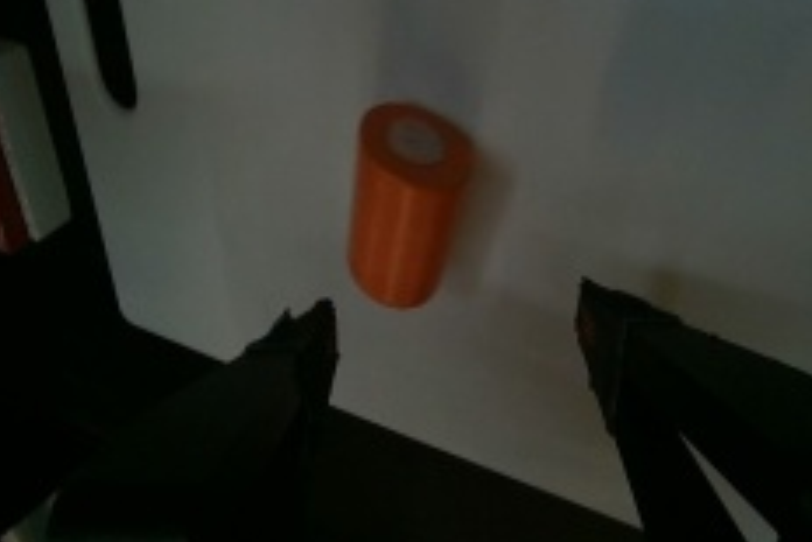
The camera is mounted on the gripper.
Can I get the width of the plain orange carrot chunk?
3.4 centimetres
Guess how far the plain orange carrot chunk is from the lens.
16.9 centimetres
